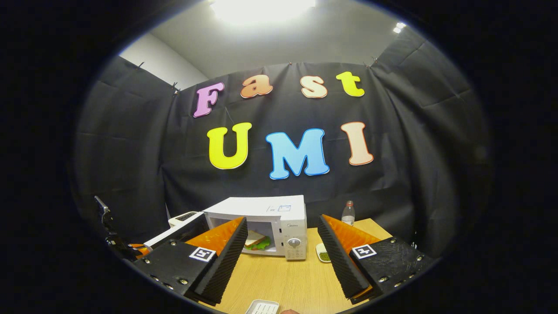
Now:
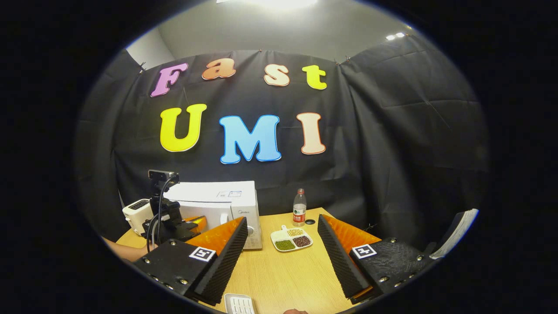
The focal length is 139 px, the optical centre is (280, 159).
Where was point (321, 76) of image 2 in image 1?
[356, 83]
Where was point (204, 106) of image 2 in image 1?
[249, 125]
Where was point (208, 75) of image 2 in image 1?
[247, 93]
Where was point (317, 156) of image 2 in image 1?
[365, 167]
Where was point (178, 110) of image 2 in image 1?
[224, 129]
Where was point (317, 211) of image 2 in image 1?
[365, 222]
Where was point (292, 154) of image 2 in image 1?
[340, 166]
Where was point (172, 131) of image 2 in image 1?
[221, 149]
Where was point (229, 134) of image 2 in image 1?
[276, 150]
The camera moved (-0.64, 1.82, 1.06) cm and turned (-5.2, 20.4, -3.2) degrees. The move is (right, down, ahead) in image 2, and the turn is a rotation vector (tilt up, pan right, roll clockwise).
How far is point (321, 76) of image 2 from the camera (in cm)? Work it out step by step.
In image 1: (356, 83)
Lens distortion: too large to triangulate
Estimated depth ≈ 85.2 cm
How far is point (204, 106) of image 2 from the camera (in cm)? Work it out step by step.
In image 1: (249, 125)
Lens distortion: too large to triangulate
Estimated depth ≈ 66.7 cm
